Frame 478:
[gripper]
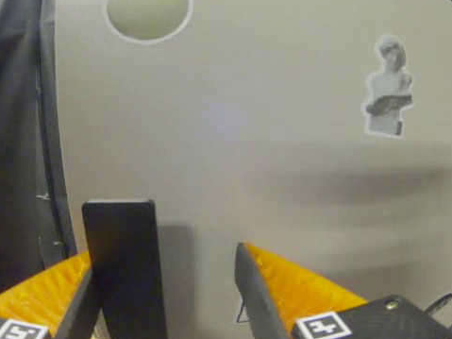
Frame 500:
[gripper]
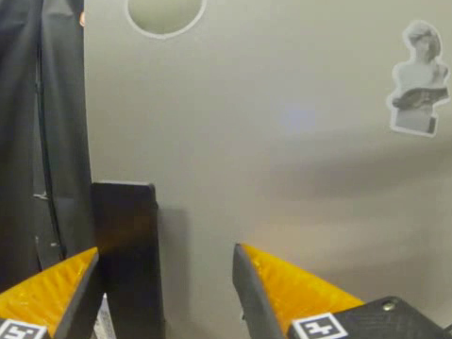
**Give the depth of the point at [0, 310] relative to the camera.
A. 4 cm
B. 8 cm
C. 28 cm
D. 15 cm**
B

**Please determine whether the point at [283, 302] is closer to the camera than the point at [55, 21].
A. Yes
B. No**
A

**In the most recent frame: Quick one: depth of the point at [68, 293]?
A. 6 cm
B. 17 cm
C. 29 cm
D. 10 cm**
D

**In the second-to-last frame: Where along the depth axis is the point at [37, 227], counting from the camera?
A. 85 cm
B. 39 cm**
A

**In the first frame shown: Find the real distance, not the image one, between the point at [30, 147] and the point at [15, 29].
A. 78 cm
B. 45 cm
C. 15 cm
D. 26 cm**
B

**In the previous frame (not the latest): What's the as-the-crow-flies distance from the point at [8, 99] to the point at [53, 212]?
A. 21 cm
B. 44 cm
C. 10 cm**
B

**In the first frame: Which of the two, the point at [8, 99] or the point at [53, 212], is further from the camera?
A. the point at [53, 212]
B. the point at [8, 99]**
A

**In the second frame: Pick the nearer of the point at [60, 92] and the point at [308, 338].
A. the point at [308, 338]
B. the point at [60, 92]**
A

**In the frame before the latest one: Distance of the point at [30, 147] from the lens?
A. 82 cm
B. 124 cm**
A

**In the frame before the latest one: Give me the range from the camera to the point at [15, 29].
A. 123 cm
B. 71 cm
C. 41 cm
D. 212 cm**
B

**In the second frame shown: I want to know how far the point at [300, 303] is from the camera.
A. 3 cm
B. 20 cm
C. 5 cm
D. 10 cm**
D

